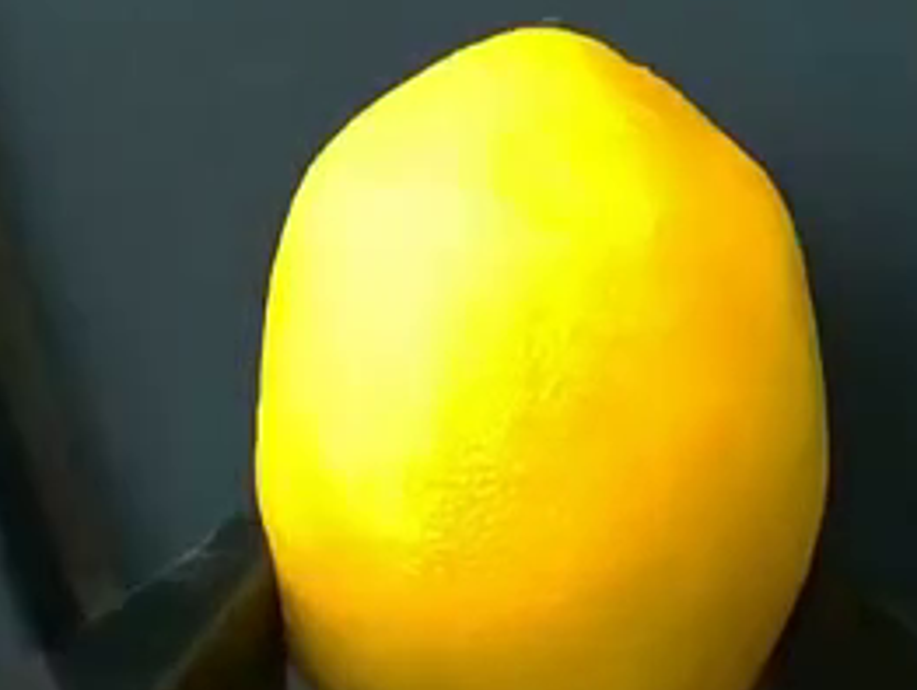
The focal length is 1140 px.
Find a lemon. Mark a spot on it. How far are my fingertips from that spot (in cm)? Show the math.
Where the fingertips would meet: pixel (516, 580), depth ≈ 11.0 cm
Lemon: pixel (537, 418), depth ≈ 7.8 cm
Ahead = object depth - fingertip depth = 7.8 - 11.0 = -3.2 cm
Right of the fingertips ≈ -0.1 cm
Down from the fingertips ≈ -1.7 cm
Straight-line distance = √(ahead² + right² + down²) = √((-3.2)² + (-0.1)² + (-1.7)²) = 3.6 cm
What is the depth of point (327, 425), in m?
0.084
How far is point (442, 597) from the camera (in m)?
0.080
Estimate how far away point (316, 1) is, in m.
0.172
